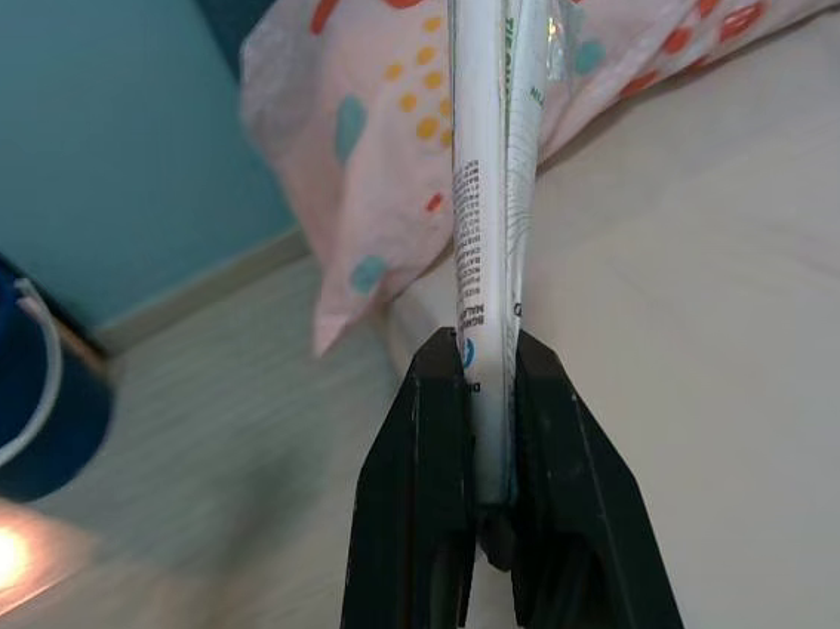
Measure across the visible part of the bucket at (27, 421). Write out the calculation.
True size ≈ 33.6 cm
Edges: (27, 281), (27, 499)
Apparent size = 499 − 281 = 218 px
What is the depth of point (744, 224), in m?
0.41
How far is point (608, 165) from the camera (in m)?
0.47
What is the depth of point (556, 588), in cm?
6.9
